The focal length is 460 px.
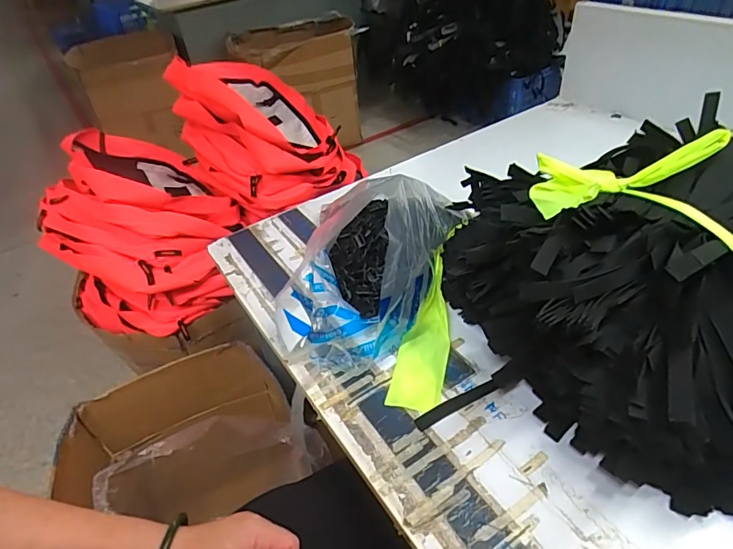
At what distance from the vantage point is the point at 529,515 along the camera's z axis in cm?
40.6

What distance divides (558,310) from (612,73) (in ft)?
2.90

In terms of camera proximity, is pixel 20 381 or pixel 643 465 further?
pixel 20 381

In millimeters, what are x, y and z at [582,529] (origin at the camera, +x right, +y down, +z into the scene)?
(184, 217, 394)

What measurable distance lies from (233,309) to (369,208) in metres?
0.50

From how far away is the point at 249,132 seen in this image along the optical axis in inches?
37.49

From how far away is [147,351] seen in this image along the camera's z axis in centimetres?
105.8

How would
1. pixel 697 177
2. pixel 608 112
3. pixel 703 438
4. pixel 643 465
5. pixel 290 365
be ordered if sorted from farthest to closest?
pixel 608 112 → pixel 290 365 → pixel 697 177 → pixel 643 465 → pixel 703 438

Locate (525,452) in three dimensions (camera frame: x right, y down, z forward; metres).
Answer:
(0.155, 0.173, 0.452)

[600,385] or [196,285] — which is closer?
[600,385]

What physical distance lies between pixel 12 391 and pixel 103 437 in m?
1.08

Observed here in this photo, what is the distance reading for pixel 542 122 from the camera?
3.524 feet

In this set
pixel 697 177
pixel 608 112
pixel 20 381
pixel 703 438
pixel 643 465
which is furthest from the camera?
pixel 20 381

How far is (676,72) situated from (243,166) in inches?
36.21

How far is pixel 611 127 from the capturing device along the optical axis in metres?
1.04

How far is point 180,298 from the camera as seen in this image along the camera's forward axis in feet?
3.16

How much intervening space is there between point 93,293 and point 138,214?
0.42 m

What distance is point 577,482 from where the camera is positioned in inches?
16.75

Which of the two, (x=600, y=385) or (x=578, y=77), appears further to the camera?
(x=578, y=77)

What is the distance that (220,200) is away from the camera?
3.378ft

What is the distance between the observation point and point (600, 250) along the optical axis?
415mm

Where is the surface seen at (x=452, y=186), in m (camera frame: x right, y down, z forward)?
(0.199, -0.204, 1.073)

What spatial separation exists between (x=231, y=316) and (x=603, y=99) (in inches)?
38.82
